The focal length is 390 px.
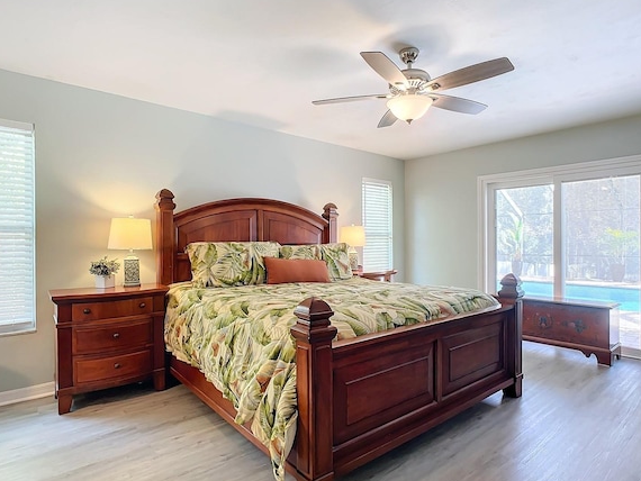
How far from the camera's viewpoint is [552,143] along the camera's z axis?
4549mm

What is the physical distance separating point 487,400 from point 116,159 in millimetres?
3707

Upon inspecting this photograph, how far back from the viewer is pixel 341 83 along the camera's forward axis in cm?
318

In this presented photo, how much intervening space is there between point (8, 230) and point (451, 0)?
348 cm

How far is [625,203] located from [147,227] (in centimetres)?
475

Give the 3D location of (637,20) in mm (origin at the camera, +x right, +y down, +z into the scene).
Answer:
(1852, -1286, 2236)

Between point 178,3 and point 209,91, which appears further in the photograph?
point 209,91

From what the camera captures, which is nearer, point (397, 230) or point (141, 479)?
point (141, 479)

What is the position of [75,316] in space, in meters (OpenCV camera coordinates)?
(-1.75, 0.54, 2.87)

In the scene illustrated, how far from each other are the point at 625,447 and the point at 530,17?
2.56 meters

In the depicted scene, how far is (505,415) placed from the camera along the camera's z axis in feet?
8.89

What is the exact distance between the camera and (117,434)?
255 centimetres

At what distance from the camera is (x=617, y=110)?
379 cm

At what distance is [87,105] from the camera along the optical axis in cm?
340

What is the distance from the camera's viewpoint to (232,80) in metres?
3.18

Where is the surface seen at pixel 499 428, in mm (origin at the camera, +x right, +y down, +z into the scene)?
(1159, 1216, 2521)

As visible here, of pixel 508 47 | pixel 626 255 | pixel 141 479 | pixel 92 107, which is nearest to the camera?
pixel 141 479

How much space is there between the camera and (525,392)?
309 cm

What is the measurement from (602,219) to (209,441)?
174 inches

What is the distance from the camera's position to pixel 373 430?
6.77 feet

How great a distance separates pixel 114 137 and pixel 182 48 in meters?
1.32

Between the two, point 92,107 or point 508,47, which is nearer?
point 508,47

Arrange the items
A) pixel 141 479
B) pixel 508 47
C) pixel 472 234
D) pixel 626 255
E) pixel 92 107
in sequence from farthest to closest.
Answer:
pixel 472 234, pixel 626 255, pixel 92 107, pixel 508 47, pixel 141 479
